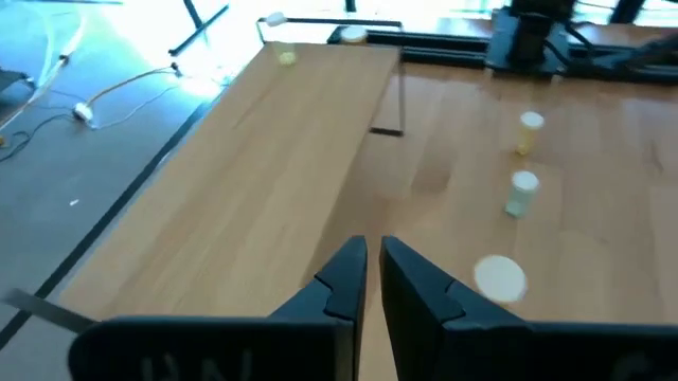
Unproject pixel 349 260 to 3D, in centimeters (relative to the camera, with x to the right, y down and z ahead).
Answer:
(0.2, 1.6, 8.3)

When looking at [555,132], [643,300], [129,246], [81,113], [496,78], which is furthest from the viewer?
[81,113]

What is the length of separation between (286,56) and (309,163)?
0.600 feet

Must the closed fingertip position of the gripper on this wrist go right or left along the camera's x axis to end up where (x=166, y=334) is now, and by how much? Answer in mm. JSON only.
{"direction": "left", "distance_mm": 28}

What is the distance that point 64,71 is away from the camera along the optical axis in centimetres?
240.9

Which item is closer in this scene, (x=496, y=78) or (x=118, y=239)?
(x=118, y=239)

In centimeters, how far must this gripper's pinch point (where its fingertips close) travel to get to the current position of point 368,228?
34.3

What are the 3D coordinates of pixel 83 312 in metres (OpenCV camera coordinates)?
(-0.200, 0.093, 0.262)

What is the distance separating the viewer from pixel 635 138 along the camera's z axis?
47.7cm

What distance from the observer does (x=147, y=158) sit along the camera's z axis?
69.80 inches

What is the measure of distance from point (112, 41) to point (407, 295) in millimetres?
3278

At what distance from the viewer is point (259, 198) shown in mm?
315

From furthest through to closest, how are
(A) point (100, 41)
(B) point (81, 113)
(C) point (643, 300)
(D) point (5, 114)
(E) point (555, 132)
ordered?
(A) point (100, 41)
(D) point (5, 114)
(B) point (81, 113)
(E) point (555, 132)
(C) point (643, 300)

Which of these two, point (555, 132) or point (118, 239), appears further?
point (555, 132)

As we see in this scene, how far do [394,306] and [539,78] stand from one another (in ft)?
2.07

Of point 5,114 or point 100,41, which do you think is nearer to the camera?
point 5,114

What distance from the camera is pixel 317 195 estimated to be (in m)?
0.31

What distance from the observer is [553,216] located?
16.61 inches

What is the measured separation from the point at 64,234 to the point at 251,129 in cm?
165.7

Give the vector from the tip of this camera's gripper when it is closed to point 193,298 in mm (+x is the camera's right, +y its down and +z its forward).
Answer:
(-124, 62, 152)

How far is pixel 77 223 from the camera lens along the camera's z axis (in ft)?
5.11

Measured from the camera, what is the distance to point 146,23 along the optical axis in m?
2.69

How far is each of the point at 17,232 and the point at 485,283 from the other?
6.773 feet

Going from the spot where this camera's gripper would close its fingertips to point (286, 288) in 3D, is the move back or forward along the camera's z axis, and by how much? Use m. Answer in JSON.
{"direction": "forward", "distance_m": 0.149}

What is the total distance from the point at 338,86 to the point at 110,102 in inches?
89.40

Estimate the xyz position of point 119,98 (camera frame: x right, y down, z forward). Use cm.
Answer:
(-139.1, -59.1, 212.3)

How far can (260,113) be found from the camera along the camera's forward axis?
39.0 centimetres
